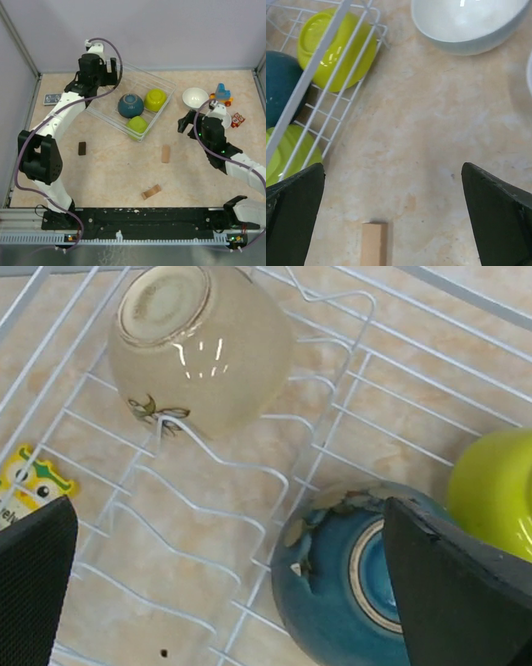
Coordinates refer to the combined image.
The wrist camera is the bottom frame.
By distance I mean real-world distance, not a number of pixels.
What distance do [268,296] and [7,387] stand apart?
21.0 centimetres

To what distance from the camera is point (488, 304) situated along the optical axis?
0.431 m

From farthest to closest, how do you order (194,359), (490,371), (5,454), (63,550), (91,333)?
(490,371), (91,333), (5,454), (194,359), (63,550)

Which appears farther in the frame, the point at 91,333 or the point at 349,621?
the point at 91,333

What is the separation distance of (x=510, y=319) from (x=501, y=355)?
3.4 centimetres

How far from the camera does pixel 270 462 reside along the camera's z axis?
1.259ft

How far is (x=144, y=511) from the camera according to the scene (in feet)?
1.199

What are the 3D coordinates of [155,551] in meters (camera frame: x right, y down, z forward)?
(-0.077, 0.059, 0.360)

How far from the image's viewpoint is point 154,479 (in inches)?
14.62

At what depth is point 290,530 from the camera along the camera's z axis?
323 mm

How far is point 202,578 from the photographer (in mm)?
360

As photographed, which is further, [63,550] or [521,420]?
[521,420]

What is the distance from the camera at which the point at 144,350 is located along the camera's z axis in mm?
284

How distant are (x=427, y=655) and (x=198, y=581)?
25.5 centimetres

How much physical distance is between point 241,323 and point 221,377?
3.0 cm

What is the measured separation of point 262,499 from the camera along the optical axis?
1.237 feet

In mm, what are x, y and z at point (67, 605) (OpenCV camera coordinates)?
(-133, 93, 346)
